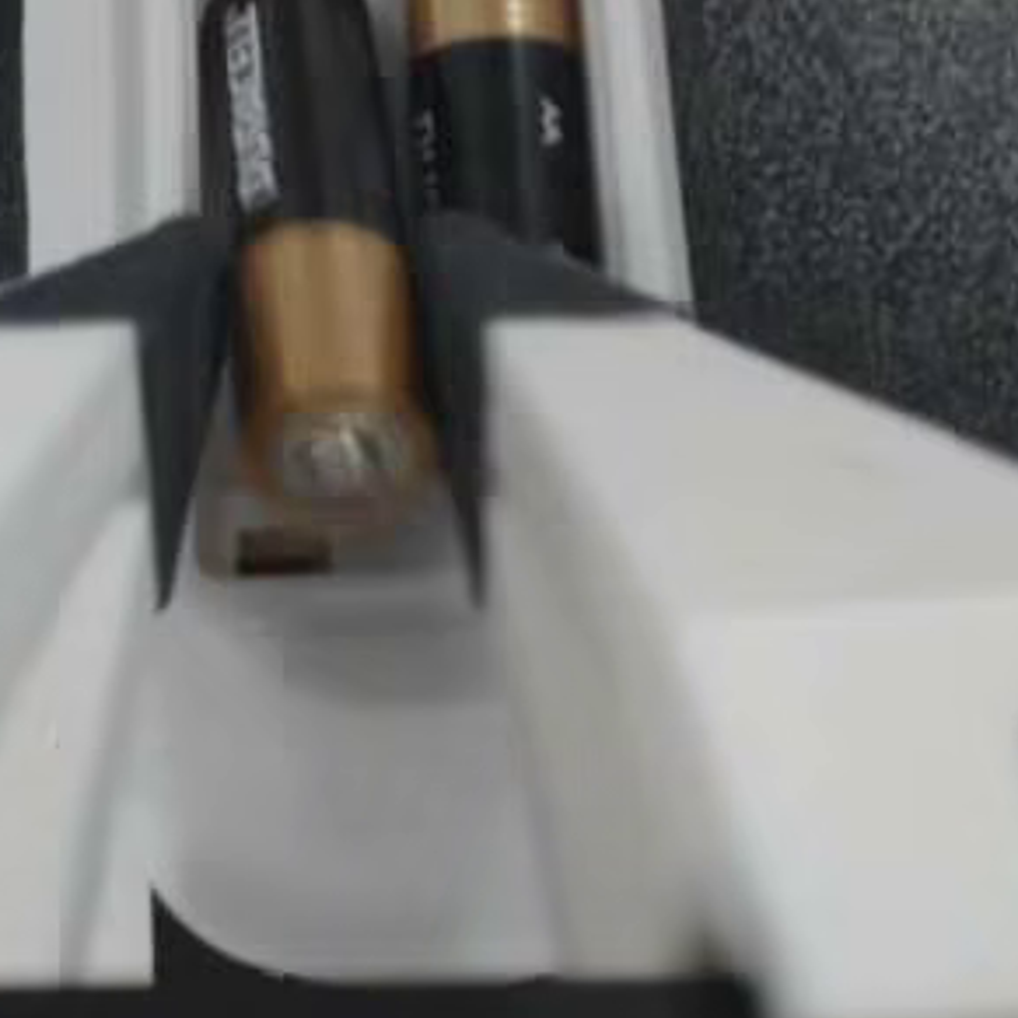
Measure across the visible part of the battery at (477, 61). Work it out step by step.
True size ~ 1.3 cm
Endpoints: (411, 67), (582, 54)
Apparent size = sqrt((582 - 411)**2 + (67 - 54)**2) = 171 px
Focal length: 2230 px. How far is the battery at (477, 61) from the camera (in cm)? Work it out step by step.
Distance = focal length * true size / apparent size = 2230 * 1.3 / 171 = 17.0 cm
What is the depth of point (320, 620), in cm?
15.8
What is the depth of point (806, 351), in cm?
18.9
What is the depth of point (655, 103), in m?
0.170
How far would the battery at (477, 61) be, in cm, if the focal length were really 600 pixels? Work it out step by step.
Distance = focal length * true size / apparent size = 600 * 1.3 / 171 = 4.6 cm
